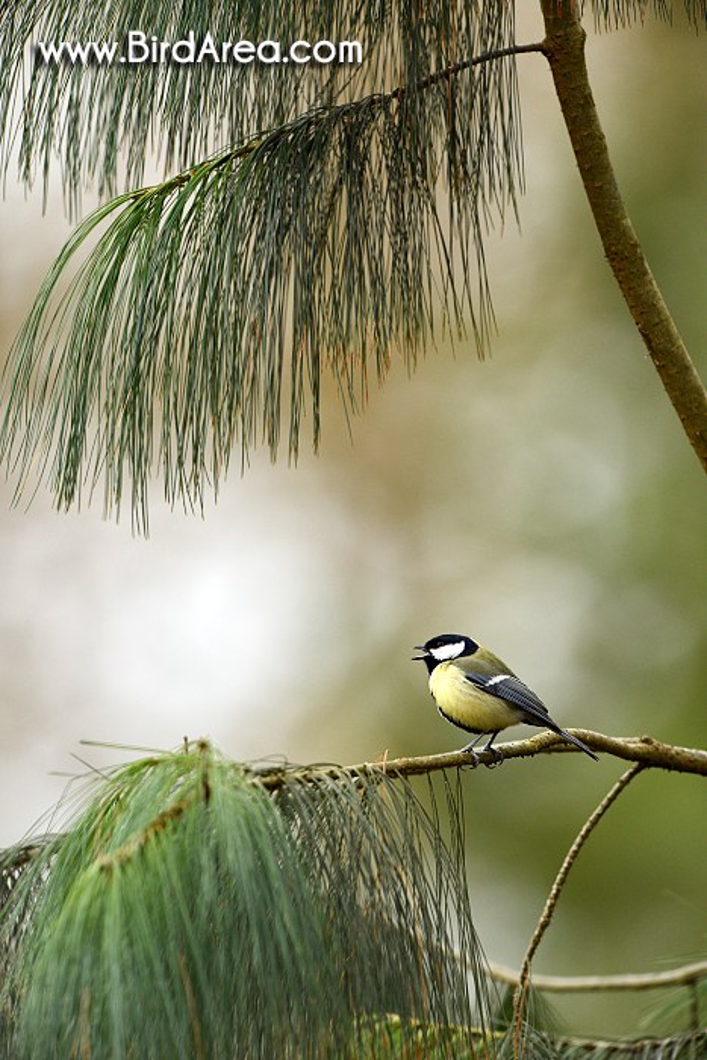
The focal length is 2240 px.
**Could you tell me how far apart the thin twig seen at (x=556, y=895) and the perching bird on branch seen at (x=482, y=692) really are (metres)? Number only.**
0.339

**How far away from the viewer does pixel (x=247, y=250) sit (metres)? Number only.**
1.137

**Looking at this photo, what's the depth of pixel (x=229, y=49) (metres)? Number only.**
1.128

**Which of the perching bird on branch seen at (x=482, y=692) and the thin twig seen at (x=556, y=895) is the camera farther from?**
perching bird on branch

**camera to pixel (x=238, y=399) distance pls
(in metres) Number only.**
1.137

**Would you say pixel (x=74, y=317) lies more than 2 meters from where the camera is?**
Nope.

